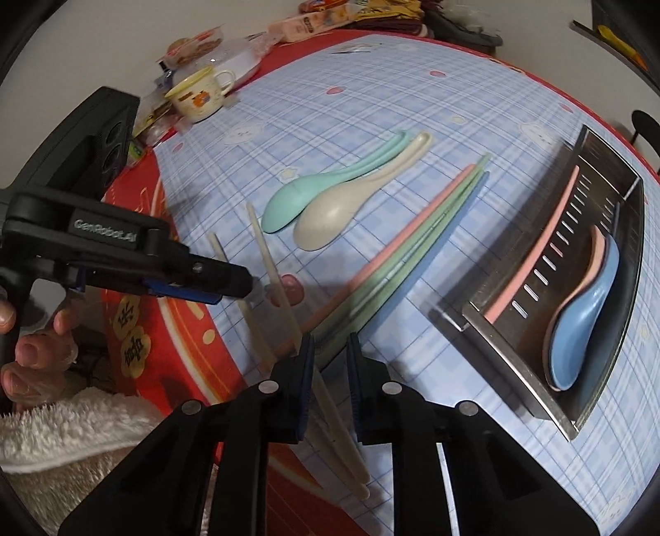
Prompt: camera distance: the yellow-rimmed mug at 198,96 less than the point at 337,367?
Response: nope

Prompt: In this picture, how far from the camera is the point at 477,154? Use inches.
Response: 7.2

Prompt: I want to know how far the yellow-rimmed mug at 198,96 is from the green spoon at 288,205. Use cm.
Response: 33.7

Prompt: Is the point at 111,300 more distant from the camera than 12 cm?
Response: yep

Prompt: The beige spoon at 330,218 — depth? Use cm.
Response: 17.0

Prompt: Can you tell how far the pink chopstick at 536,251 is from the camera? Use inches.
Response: 5.2

